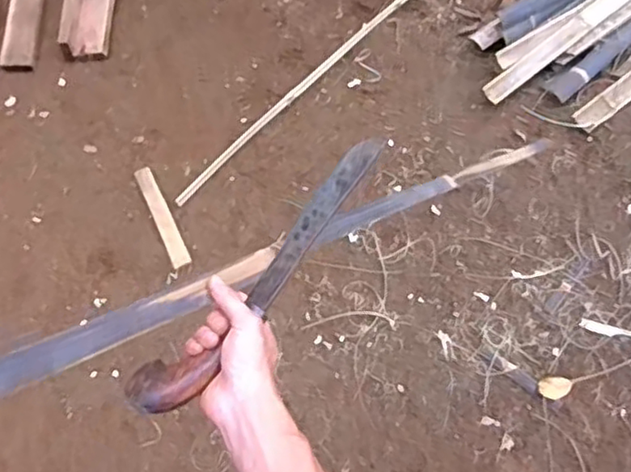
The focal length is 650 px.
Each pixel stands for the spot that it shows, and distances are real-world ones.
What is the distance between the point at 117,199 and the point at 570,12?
1387mm

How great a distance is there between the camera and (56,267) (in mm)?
1695

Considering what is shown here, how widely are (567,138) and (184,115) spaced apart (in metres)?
1.073

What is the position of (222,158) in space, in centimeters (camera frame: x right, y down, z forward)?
(-26.1, -21.6, 180.5)

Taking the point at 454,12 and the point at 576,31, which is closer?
the point at 576,31

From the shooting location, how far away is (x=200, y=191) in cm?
176.4

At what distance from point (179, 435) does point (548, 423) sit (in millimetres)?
838

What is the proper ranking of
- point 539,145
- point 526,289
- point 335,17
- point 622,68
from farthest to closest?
point 335,17, point 622,68, point 526,289, point 539,145

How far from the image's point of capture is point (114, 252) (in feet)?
5.601

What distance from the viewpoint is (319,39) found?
6.486 feet

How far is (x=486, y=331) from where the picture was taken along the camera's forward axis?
5.094ft

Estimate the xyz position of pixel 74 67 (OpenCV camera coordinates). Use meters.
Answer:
(-0.730, -0.510, 1.956)

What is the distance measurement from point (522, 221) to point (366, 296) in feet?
1.481

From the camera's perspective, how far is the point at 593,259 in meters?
1.620

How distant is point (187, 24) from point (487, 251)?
1.164 m

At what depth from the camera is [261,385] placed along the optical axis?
0.547 meters

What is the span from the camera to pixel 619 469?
1405 mm

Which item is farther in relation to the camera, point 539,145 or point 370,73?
point 370,73

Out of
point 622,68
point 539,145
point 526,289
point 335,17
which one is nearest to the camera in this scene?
point 539,145

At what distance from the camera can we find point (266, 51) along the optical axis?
6.435 ft

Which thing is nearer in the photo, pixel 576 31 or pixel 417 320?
pixel 417 320

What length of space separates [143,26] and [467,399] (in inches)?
57.81

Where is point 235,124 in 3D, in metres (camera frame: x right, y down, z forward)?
(-0.230, -0.319, 1.845)
